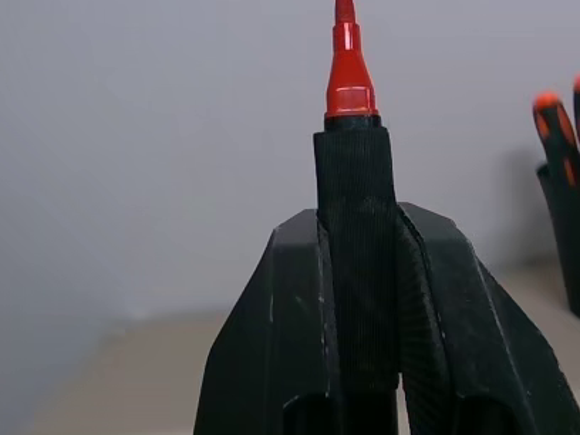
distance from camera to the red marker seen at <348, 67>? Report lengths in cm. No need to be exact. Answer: approx. 10 centimetres
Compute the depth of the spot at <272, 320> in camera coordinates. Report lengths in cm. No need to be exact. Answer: approx. 7 centimetres
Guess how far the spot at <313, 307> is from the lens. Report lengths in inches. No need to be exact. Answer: approx. 3 inches
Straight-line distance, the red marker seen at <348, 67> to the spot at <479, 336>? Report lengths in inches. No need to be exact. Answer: approx. 2 inches
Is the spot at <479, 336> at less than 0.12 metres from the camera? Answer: yes
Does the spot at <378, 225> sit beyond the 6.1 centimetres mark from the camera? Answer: yes
